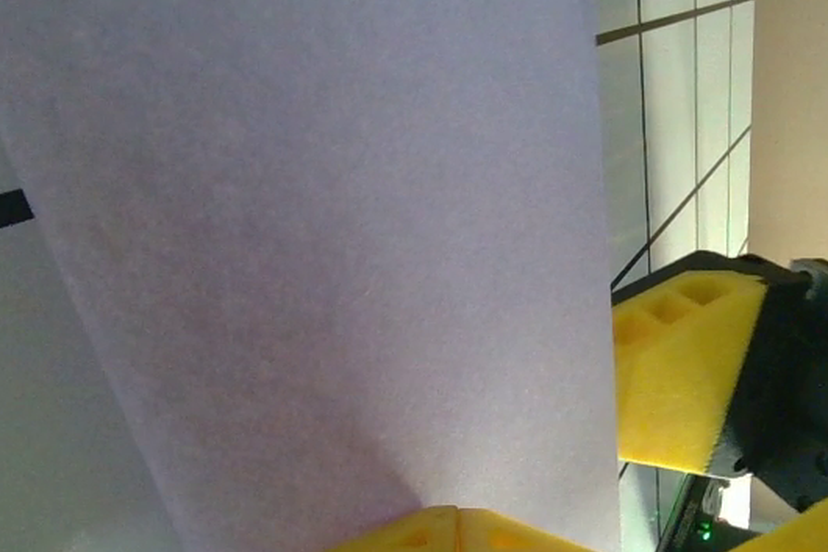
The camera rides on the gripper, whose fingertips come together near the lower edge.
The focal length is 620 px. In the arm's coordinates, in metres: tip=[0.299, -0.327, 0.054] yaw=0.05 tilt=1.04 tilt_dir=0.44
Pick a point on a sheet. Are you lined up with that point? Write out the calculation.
Sheet: pixel (310, 215)
Spot straight below the gripper: (344, 502)
Error right in the image ~ -0.004 m
Error up in the image ~ 0.048 m
Image right, in the arm's axes = (cos(yaw), sin(yaw)) = (cos(0.05), sin(0.05)) = (0.999, 0.050)
Image up, in the arm's axes = (-sin(yaw), cos(yaw)) = (-0.050, 0.999)
Move = error right * image right + error up * image up = -0.004 * (0.999, 0.050) + 0.048 * (-0.050, 0.999) = (-0.006, 0.048) m
Goal = tip + move = (0.299, -0.327) + (-0.006, 0.048) = (0.293, -0.279) m
Distance to move = sqrt((-0.006)**2 + 0.048**2) = 0.048 m
Lined up (within 0.02 m)? 0.048 >= 0.02, so no
